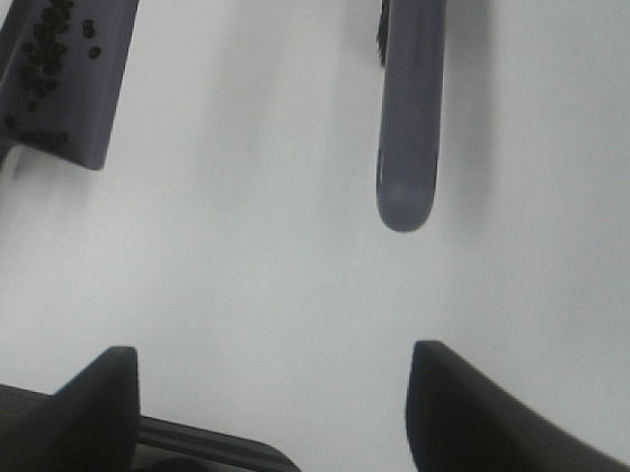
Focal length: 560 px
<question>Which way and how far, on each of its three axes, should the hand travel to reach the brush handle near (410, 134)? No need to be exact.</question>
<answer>right: 7 cm, then up: 2 cm, then forward: 16 cm</answer>
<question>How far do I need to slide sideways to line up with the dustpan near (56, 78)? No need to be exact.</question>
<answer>left: 17 cm</answer>
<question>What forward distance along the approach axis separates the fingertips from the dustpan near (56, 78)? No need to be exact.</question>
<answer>38 cm</answer>
